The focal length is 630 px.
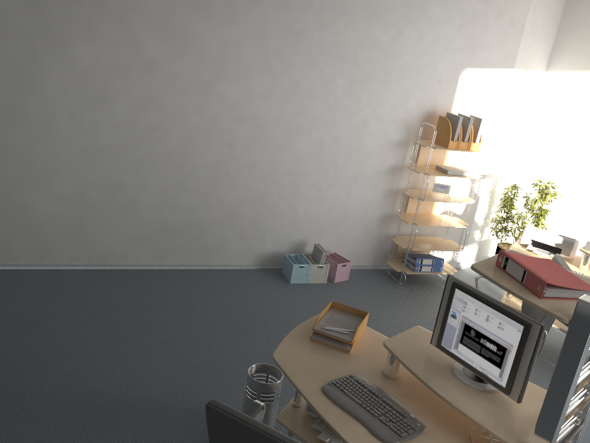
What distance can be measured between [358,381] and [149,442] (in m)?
1.30

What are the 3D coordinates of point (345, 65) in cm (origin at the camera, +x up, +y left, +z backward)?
(138, -45, -558)

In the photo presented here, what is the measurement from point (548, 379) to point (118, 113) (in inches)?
157

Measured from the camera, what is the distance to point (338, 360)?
3.22 meters

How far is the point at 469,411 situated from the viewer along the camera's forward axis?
2.69m

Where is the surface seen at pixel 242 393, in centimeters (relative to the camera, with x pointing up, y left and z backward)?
(-111, 34, -405)

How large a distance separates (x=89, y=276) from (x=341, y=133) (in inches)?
102

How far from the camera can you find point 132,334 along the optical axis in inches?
177

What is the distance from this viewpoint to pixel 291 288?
5.69m

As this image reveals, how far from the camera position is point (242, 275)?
579cm

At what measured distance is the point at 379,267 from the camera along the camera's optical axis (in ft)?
21.2

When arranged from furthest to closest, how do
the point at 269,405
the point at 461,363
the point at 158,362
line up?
1. the point at 158,362
2. the point at 269,405
3. the point at 461,363

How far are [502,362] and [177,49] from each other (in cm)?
354

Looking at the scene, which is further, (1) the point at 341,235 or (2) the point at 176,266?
(1) the point at 341,235

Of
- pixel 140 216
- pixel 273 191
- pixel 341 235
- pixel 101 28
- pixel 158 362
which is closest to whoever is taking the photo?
pixel 158 362

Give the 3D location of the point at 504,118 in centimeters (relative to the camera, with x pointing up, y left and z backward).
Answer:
(104, -212, -643)

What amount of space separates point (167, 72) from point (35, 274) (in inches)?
78.9

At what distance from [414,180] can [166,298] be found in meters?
2.74

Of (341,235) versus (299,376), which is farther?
(341,235)

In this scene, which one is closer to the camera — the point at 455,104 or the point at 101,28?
the point at 101,28

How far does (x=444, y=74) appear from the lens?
19.5ft

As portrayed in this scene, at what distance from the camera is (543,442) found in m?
2.43

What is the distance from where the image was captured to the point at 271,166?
5677mm
